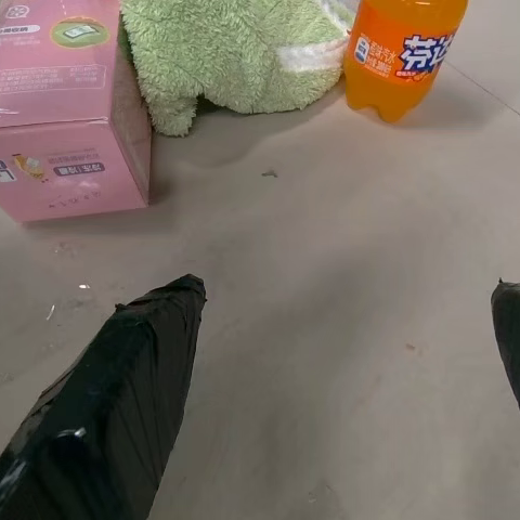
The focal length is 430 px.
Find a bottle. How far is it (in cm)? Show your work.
Position in the image: (405, 53)
Edge pixels: (351, 31), (440, 66)
Size in pixels = √((440 - 351)² + (66 - 31)²) = 96 px
True size ≈ 5.6 cm
Depth = focal length × true size / size in pixels = 430 × 5.6 / 96 = 25.1 cm
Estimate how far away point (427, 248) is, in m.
0.224
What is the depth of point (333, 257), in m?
0.210
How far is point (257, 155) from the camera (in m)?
0.242
